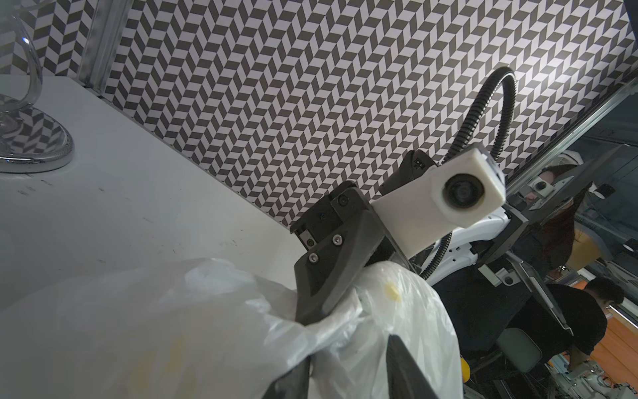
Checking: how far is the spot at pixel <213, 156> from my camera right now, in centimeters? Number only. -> 60.8
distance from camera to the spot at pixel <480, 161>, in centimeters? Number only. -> 12.1
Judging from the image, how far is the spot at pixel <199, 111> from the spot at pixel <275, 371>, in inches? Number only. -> 25.5
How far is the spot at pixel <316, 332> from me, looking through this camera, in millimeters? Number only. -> 86
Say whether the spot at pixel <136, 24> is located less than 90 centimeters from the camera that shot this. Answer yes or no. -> yes
